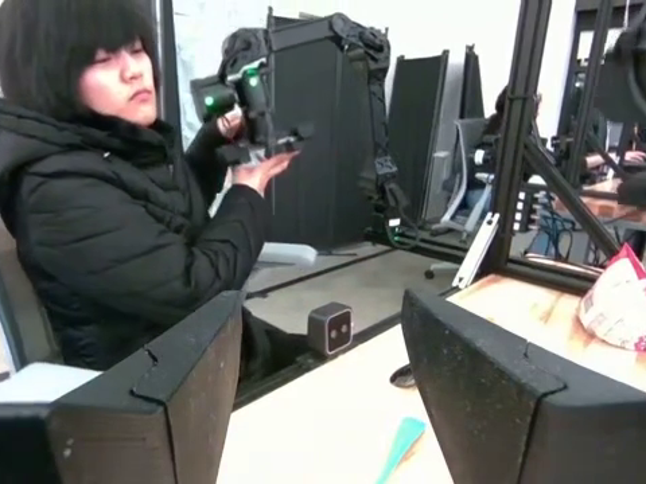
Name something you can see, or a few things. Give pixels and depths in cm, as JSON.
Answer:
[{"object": "dark padded jacket", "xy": [124, 230], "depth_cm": 53.0}]

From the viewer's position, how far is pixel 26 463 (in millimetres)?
33

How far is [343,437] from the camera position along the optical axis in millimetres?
375

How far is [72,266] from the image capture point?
509mm

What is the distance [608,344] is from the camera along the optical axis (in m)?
0.577

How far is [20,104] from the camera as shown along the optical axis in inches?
20.16

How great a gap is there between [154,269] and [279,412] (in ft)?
0.819

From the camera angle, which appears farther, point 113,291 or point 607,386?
point 113,291

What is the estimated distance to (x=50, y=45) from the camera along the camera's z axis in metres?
0.498

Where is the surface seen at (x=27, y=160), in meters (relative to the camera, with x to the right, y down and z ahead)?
(-0.356, -0.098, 0.500)

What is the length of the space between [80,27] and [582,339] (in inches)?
28.99

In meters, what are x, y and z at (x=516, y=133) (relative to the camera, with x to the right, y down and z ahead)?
(0.324, -0.183, 0.765)

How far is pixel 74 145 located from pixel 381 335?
45.2cm

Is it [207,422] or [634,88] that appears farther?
[634,88]

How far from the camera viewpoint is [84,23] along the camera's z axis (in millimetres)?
505

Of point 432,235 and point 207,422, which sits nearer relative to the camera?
point 207,422

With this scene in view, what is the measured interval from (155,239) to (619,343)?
595mm

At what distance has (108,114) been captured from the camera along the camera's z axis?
545mm
